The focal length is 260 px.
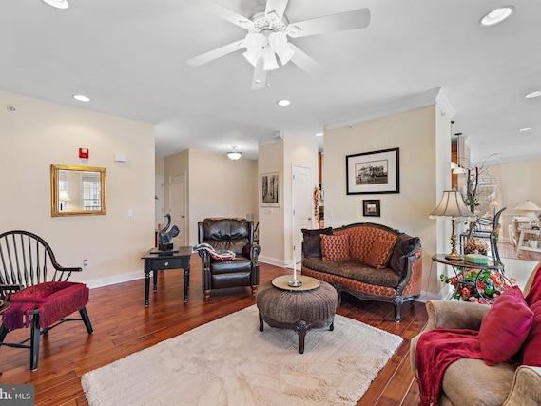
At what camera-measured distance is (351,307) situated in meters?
3.19

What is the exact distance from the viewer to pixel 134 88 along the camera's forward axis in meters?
3.20

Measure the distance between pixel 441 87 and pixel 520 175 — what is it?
7.43 meters

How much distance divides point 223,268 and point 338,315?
1.56 m

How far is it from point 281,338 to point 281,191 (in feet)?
10.5

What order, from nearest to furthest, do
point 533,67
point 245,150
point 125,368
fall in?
point 125,368, point 533,67, point 245,150

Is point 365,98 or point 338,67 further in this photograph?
point 365,98

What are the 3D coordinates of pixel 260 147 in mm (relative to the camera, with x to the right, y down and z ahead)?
(-226, -1222, 5706)

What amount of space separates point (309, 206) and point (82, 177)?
418 centimetres

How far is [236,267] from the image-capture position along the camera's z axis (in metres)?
3.53

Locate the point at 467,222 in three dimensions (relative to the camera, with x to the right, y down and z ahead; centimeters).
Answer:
(302, 29, 391)

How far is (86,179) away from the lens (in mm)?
3891

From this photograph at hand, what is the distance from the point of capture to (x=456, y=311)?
65.8 inches

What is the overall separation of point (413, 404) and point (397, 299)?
1.30 m

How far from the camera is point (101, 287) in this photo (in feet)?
12.8

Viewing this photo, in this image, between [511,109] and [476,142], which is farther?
[476,142]

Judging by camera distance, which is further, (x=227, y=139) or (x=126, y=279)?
(x=227, y=139)

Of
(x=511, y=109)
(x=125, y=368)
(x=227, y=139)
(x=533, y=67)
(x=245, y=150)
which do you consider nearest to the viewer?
(x=125, y=368)

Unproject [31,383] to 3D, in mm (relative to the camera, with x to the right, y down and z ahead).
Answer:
(-1700, 1288, 1854)

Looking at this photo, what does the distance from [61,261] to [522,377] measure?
4.74 meters

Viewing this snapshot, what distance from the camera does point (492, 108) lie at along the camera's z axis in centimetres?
382

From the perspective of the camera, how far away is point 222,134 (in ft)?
17.4

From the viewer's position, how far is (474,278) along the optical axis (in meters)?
2.60
